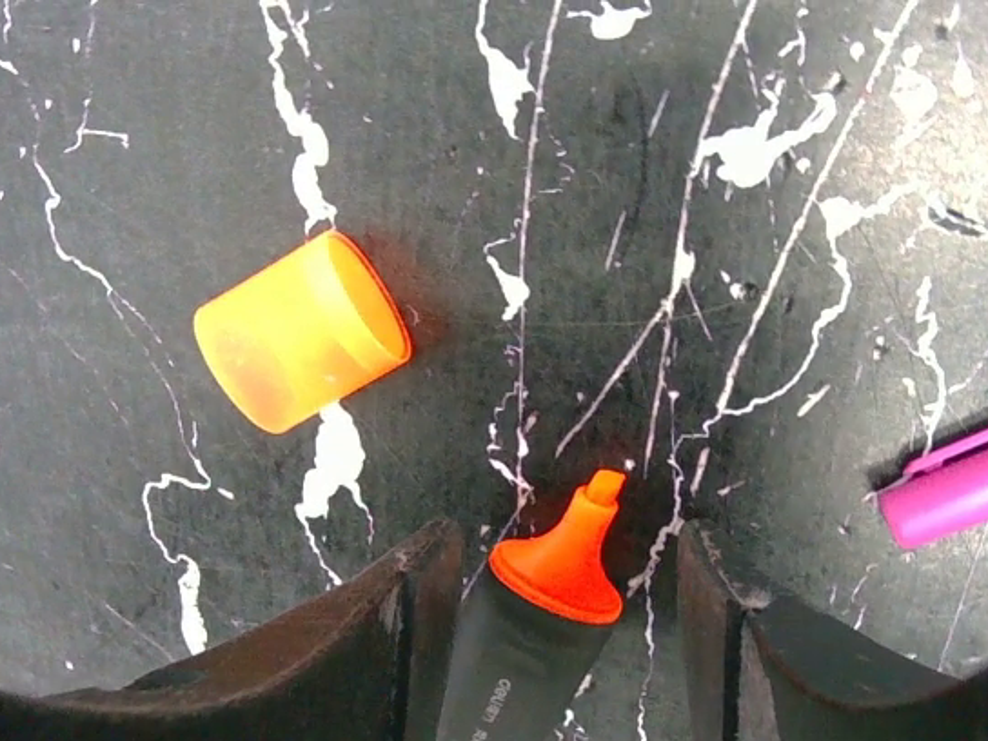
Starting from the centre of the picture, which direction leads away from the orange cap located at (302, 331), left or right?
Right.

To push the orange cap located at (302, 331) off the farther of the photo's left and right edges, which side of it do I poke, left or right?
Left.

